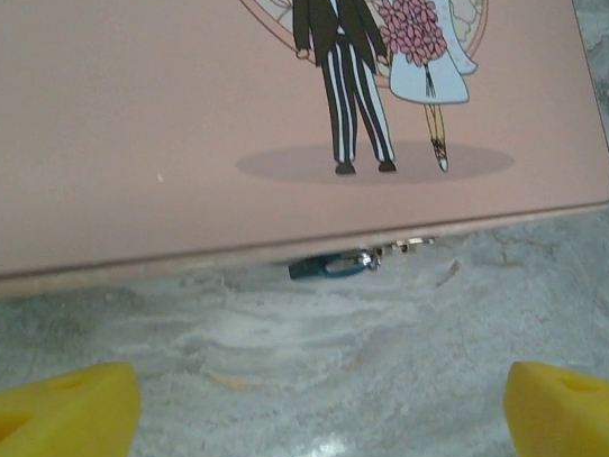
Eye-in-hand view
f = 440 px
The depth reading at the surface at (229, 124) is 10.5 centimetres.
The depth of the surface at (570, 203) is 16.9 centimetres.
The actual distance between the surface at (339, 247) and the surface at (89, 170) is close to 6.1 centimetres.
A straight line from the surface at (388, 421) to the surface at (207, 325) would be 10.4 centimetres long.
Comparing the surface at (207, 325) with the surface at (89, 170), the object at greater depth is the surface at (207, 325).
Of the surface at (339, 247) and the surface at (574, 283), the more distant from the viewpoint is the surface at (574, 283).
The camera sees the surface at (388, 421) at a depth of 21.6 centimetres.
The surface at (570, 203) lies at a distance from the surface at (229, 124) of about 13.9 centimetres.
